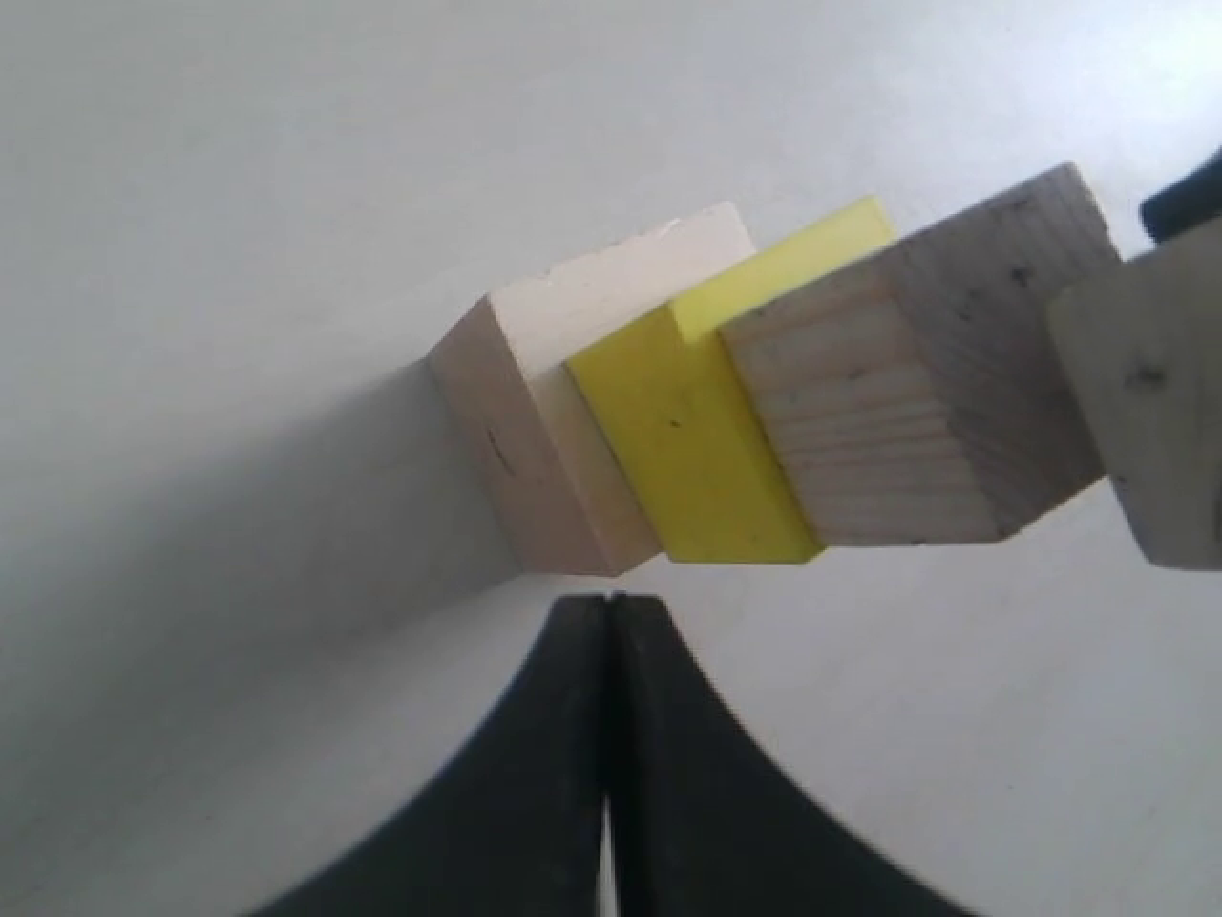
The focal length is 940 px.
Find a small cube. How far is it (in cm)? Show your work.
Position in the image: (909, 392)
Edges: (896, 244), (1026, 525)
Span in pixels = sqrt((1026 - 896)**2 + (525 - 244)**2) = 310 px
Real span ~ 4.7 cm
Depth = focal length * real span / span in pixels = 940 * 4.7 / 310 = 14.3 cm
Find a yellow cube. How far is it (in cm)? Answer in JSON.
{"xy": [663, 392], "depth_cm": 20.1}
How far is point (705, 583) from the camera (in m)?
0.33
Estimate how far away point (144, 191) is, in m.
0.28
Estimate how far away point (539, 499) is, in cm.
26.3
